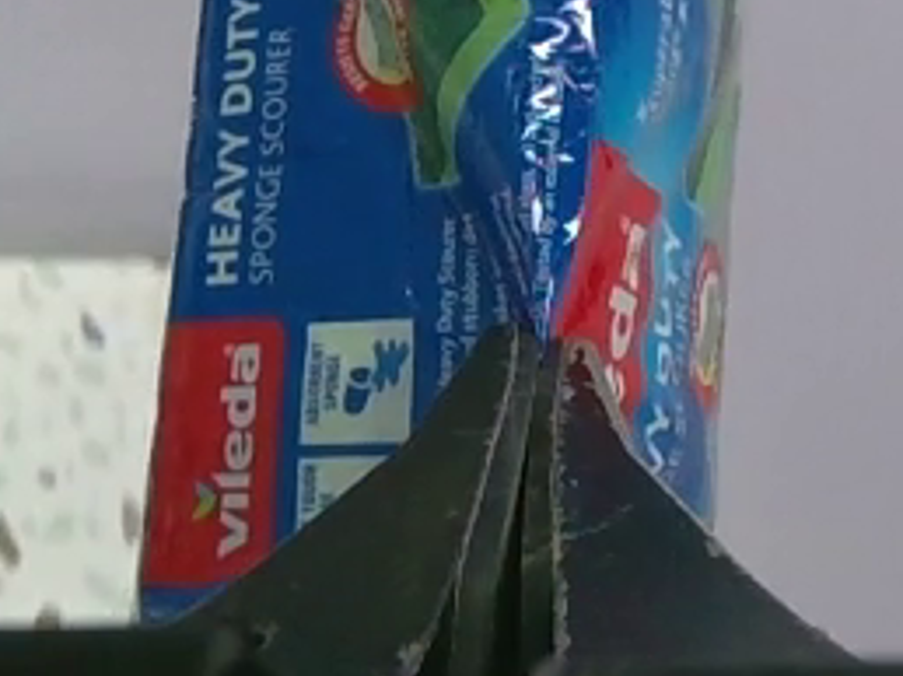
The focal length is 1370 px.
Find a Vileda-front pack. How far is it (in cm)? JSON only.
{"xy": [463, 127], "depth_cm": 15.1}
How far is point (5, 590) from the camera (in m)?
0.636
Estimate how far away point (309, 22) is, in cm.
16.4
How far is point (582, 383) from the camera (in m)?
0.126
